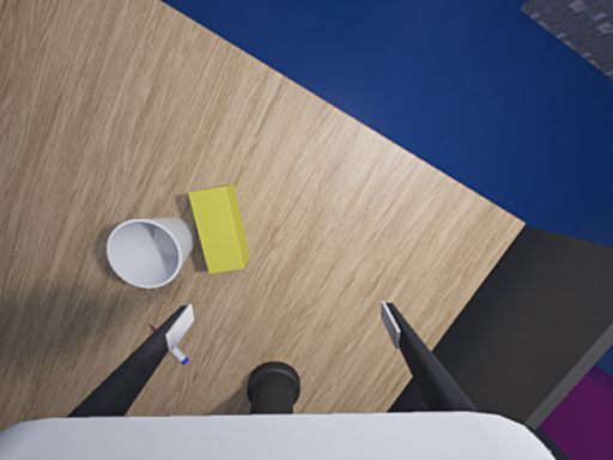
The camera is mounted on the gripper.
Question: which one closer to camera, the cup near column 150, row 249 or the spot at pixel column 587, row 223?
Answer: the cup near column 150, row 249

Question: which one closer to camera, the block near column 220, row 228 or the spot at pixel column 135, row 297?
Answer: the block near column 220, row 228

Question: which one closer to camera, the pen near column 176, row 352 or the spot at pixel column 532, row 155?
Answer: the pen near column 176, row 352

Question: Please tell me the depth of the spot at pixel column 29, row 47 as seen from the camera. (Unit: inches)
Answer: 13 inches

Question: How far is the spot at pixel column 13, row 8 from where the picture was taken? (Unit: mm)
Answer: 313 millimeters

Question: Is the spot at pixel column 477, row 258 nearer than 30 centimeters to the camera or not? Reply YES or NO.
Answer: NO

